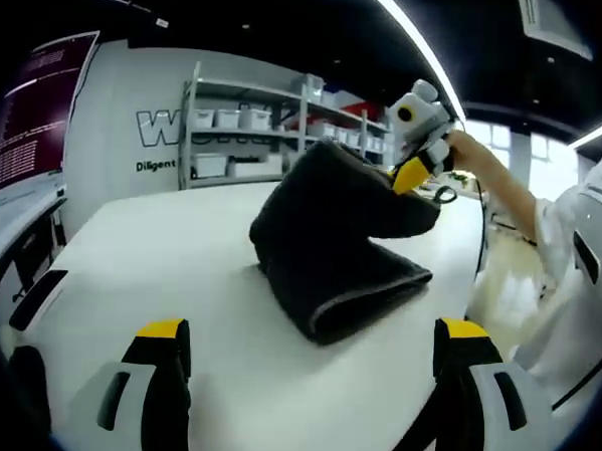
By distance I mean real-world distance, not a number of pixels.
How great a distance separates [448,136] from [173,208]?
2.422ft

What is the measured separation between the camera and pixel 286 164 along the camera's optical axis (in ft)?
9.812

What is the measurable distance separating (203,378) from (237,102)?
10.534 ft

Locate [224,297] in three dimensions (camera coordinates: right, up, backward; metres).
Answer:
(-0.082, -0.076, -0.207)

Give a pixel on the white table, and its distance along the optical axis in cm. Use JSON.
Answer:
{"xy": [206, 320], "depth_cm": 17.0}

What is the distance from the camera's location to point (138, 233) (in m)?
0.373

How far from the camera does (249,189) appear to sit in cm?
103.5

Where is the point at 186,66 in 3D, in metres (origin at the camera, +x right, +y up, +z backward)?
(-1.548, 2.101, -1.930)

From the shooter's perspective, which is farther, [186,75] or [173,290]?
[186,75]

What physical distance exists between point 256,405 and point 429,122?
34.5 cm

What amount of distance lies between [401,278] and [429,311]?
5.0 centimetres

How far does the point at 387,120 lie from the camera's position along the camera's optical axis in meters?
4.668

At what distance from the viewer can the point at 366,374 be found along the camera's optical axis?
0.121 m

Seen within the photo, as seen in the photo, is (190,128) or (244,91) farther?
(244,91)

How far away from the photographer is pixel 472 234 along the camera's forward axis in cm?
44.5

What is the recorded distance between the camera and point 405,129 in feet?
0.846

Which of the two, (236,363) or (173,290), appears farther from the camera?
(173,290)

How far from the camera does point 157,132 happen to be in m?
1.985
